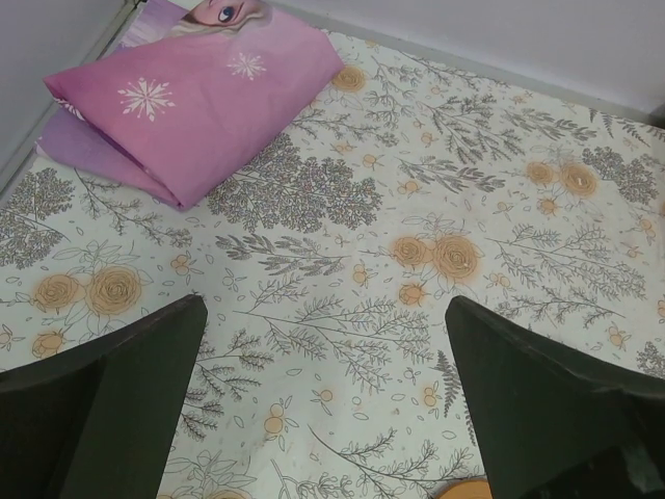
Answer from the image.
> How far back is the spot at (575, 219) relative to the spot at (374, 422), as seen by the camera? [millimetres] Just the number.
97
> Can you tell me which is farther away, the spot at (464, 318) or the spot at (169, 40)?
spot at (169, 40)
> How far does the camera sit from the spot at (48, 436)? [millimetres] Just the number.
69
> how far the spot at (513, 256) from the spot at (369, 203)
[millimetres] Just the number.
138
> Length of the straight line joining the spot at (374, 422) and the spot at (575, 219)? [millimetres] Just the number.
273
